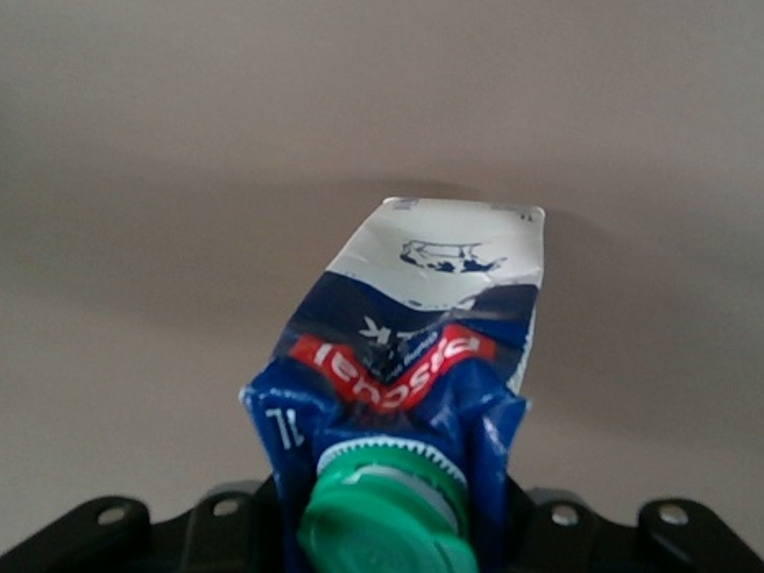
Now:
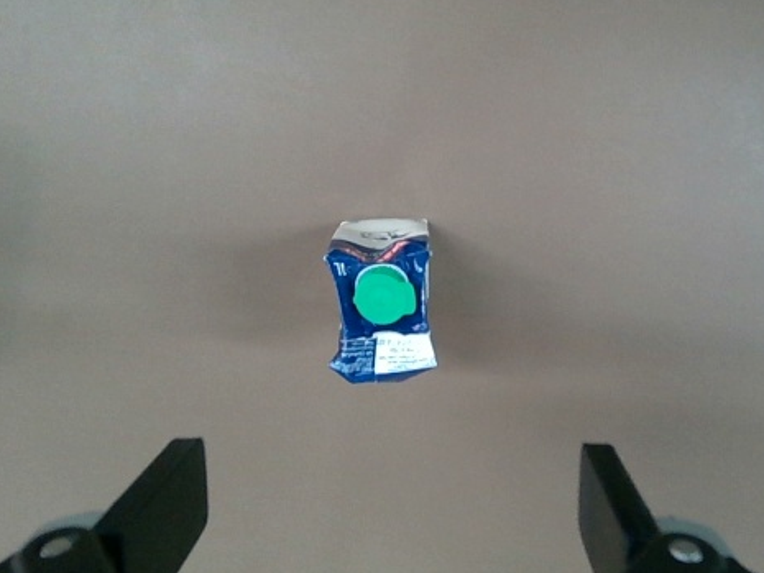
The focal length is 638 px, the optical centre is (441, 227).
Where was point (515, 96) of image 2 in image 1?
out of view
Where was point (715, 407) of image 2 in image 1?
out of view
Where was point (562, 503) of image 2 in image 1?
out of view
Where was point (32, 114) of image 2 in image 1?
out of view
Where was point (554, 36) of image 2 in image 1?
out of view
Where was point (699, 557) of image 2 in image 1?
on the gripper
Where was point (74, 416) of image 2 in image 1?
[69, 475]
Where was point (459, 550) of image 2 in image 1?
out of view
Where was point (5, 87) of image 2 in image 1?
out of view
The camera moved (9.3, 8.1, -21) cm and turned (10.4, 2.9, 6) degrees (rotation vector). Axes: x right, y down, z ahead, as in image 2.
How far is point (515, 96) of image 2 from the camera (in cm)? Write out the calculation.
Match in image 1: out of view, so can't triangulate
Depth ≈ 54.6 cm
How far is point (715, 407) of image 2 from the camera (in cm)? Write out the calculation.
Match in image 1: out of view, so can't triangulate
Depth ≈ 58.1 cm
